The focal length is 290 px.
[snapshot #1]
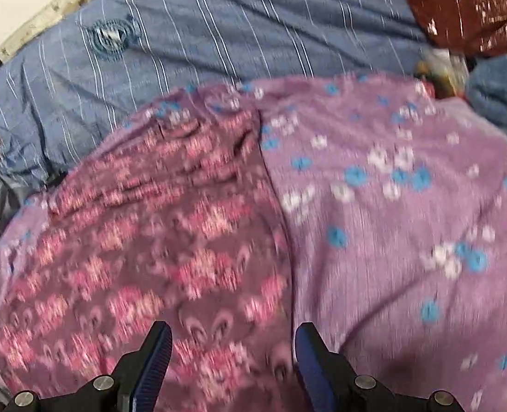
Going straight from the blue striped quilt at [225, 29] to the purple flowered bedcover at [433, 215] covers 0.546 meters.
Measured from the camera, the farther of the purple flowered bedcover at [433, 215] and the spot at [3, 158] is the spot at [3, 158].
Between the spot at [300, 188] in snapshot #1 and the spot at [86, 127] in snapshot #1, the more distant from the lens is the spot at [86, 127] in snapshot #1.
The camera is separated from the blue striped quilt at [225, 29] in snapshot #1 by 0.539 meters.
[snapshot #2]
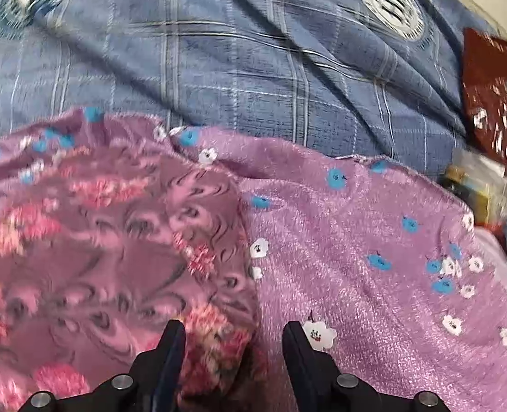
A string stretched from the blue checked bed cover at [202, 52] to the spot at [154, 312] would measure 0.326 meters.
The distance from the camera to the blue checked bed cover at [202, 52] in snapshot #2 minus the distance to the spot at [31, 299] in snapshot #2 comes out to 0.211 meters.
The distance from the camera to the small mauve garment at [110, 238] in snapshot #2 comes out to 0.172 meters.
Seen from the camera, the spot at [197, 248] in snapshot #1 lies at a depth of 0.296 meters.
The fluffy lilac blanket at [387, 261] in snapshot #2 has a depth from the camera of 0.254 meters.
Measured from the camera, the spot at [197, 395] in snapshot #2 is 0.114 meters away.
